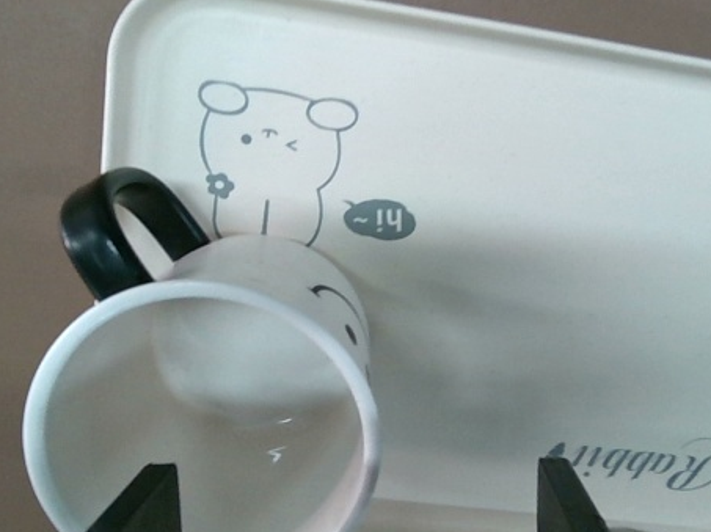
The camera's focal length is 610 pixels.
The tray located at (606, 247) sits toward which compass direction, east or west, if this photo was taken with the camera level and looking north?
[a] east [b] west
a

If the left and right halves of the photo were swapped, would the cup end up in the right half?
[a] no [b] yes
b

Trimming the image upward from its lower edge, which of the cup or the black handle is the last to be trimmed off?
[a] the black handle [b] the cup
a

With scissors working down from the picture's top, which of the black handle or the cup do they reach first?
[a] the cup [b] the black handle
b

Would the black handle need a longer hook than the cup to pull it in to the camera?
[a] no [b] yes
a

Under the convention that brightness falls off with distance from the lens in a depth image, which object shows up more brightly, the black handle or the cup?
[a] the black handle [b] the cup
a

